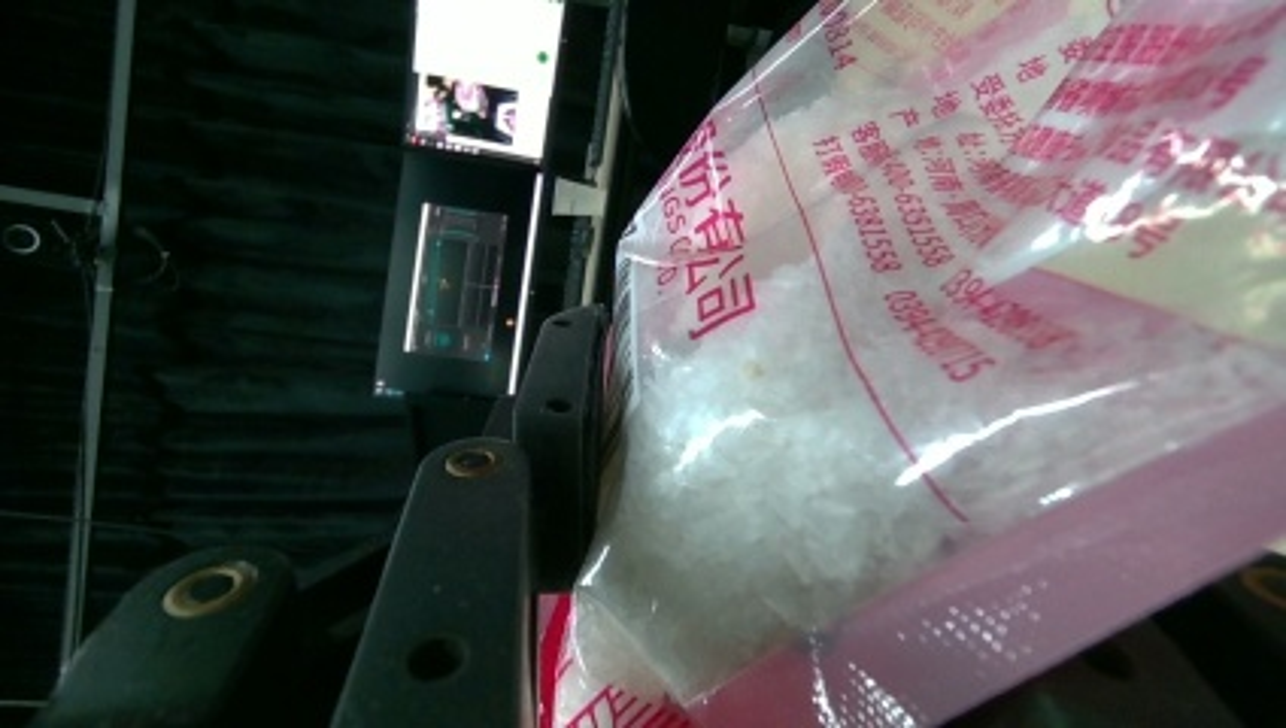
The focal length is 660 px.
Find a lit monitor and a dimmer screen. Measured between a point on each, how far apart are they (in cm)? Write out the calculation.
Lit monitor: pixel (489, 74), depth ~ 168.7 cm
Dimmer screen: pixel (453, 280), depth ~ 174.4 cm
Gap across the image ~ 53.5 cm
Depth gap = 174.4 - 168.7 = 5.7 cm
Distance = sqrt(gap across the image**2 + depth gap**2) = sqrt(53.5**2 + 5.7**2) = 53.8 cm
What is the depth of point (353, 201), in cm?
198.3
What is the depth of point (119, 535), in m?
2.12
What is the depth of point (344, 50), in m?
1.91
